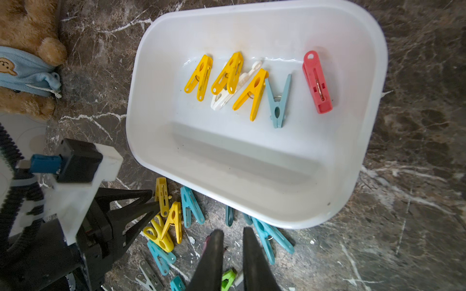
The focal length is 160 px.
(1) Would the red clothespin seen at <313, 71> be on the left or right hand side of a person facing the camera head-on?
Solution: left
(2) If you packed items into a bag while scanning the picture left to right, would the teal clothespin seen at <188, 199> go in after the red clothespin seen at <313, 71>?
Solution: no
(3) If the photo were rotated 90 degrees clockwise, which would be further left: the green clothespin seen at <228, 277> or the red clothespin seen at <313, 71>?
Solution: the green clothespin
